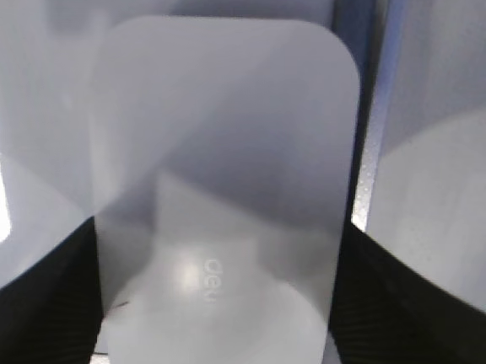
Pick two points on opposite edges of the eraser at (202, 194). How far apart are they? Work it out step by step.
Physical size ≈ 5.4 cm
Edges: (120, 194), (346, 194)
Apparent size = 346 - 120 = 226 px
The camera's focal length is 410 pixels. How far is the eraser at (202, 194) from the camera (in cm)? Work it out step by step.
Distance from the camera = focal length × physical size / apparent size = 410 × 5.4 / 226 = 9.8 cm
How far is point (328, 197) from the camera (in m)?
0.098
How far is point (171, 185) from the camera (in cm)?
9.8
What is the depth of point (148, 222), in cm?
10.1
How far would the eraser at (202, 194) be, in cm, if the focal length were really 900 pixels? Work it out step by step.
Distance from the camera = focal length × physical size / apparent size = 900 × 5.4 / 226 = 21.5 cm
